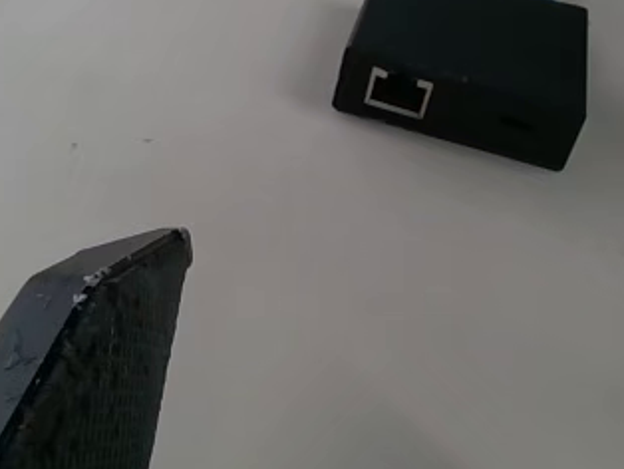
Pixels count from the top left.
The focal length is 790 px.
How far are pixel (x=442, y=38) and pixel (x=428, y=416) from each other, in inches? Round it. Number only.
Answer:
3
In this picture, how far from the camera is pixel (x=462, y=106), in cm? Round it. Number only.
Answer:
17
